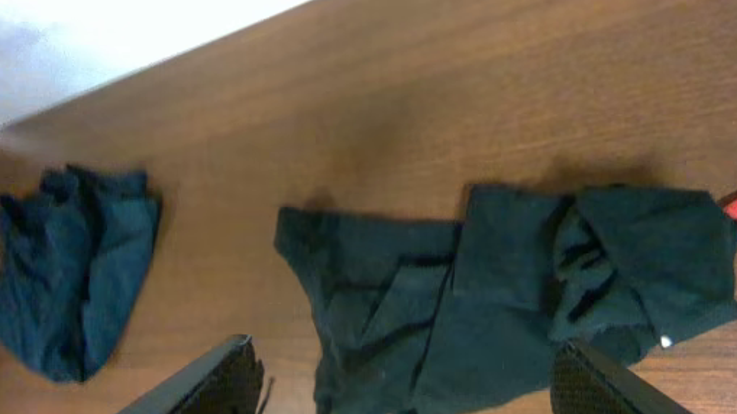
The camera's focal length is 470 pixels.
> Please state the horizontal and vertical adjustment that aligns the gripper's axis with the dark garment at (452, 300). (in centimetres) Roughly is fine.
4 cm to the right, 16 cm down.
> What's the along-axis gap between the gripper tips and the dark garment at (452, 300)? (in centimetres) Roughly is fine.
About 23 cm.
